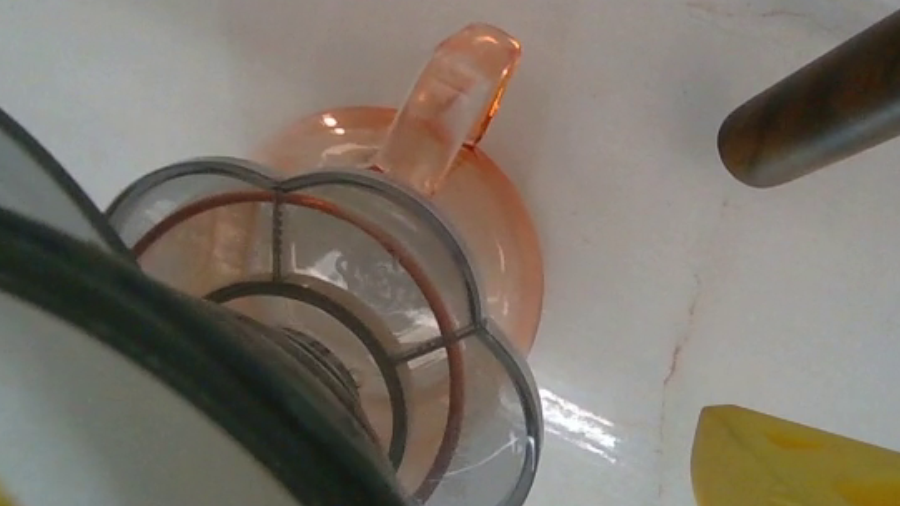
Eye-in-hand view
Q1. Measuring in pixels up from the bottom edge of the photo, is the filter at a lesser height than the dark wooden handle?
A) yes
B) no
A1. A)

Q2. Sweeping your gaze from the left side of the picture, which of the filter or the dark wooden handle would you notice later?
A) the filter
B) the dark wooden handle
A2. B)

Q3. If the gripper were directly over the dark wooden handle but should be over the filter, which way should it shift to correct the error, right or left?
A) right
B) left
A3. B)

